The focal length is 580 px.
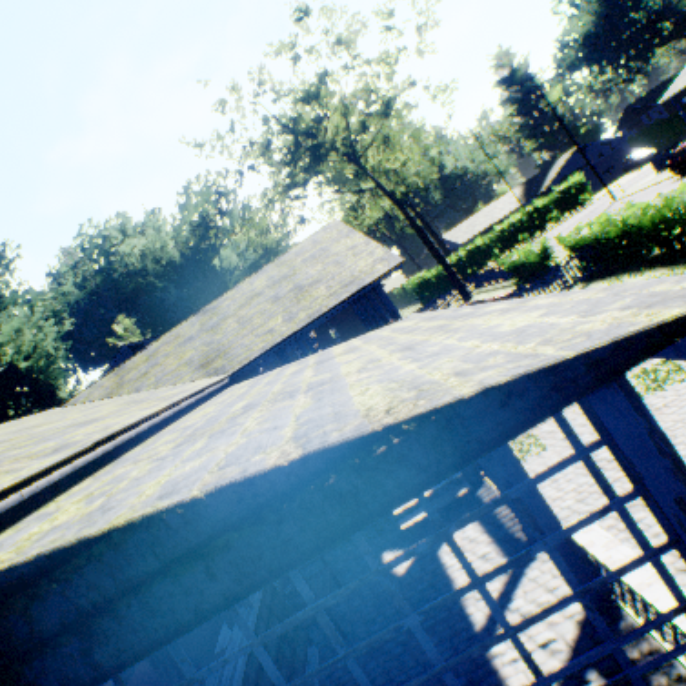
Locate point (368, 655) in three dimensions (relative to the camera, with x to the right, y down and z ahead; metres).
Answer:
(0.31, 4.43, 8.36)

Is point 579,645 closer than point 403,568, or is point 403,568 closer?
point 579,645

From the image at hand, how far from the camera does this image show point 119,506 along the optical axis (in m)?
2.65

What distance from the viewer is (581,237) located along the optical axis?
84.8 feet

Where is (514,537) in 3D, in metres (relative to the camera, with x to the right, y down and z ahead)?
(2.49, 2.95, 9.32)

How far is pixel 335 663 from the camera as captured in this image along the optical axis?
2.88 meters

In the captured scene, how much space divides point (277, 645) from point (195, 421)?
2666 mm

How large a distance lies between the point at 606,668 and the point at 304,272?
10.9 m

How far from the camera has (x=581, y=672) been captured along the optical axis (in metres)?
6.17

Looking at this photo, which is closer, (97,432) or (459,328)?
(459,328)

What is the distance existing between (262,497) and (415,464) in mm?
607

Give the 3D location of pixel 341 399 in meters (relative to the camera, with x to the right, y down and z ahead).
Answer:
(-0.03, 0.33, 3.46)

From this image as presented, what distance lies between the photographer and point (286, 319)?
12984mm

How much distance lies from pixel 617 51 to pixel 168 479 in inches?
3846

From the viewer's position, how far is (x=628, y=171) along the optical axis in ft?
228

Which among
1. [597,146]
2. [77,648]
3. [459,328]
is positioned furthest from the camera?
[597,146]

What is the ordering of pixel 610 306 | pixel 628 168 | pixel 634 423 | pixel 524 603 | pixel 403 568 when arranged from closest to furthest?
pixel 634 423 → pixel 610 306 → pixel 524 603 → pixel 403 568 → pixel 628 168

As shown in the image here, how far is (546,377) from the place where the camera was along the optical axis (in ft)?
7.59

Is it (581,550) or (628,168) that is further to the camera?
(628,168)

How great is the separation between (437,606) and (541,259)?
99.2 feet

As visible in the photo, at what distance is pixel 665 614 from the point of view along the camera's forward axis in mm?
2927

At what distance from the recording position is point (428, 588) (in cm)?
923

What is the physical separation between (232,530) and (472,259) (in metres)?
64.2
